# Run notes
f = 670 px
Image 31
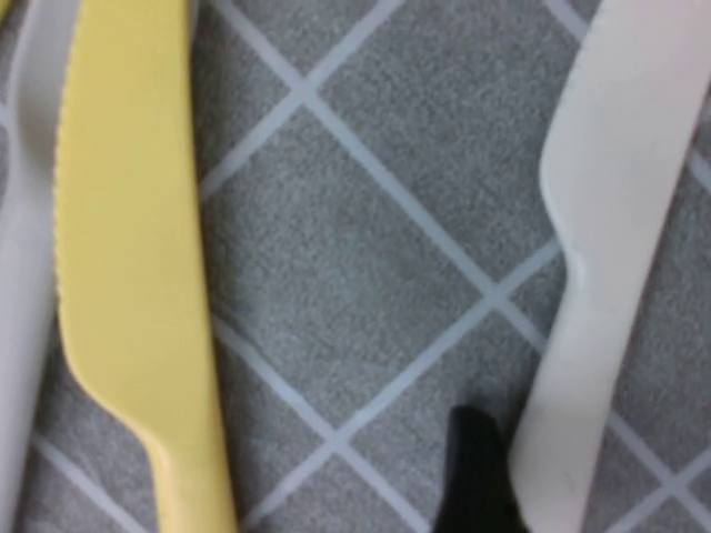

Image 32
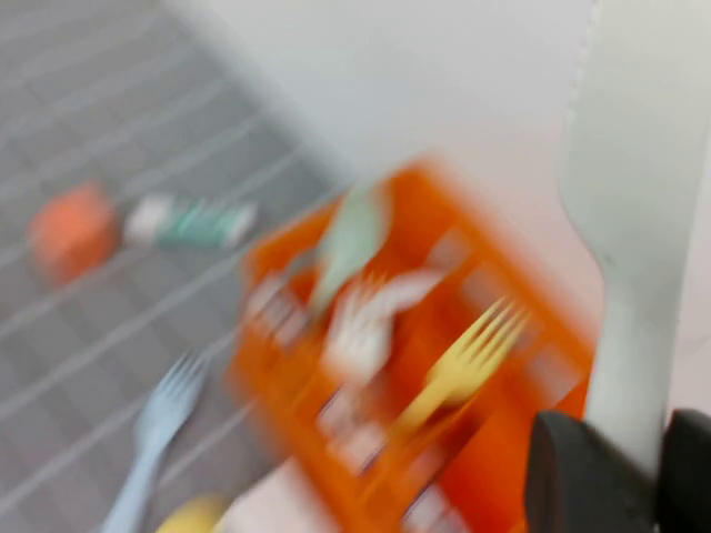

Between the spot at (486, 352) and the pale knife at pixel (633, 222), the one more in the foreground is the pale knife at pixel (633, 222).
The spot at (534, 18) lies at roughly 38 cm from the camera.
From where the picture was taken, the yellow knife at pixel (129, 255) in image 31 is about 11 cm away.
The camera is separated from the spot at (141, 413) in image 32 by 42 cm.
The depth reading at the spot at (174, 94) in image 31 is 10 cm.
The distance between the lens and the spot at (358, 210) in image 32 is 38 cm.
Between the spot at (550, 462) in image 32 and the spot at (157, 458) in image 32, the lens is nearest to the spot at (550, 462) in image 32.
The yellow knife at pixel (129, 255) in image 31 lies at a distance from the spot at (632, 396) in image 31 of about 9 cm.
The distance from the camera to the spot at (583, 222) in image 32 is 11 cm.
